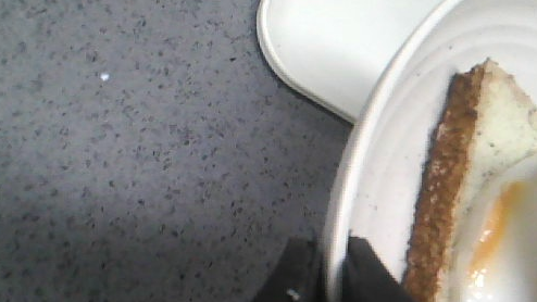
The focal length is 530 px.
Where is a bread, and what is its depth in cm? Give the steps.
Pixel: (492, 125)
Endpoints: (404, 275), (529, 98)
Span in the image = √((529 − 404)² + (275 − 98)²) = 217 px
True span ≈ 7.0 cm
Depth = focal length × true span / span in the image = 530 × 7.0 / 217 = 17.1 cm
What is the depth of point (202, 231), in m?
0.234
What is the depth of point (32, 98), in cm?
20.7
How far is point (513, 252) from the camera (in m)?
0.158
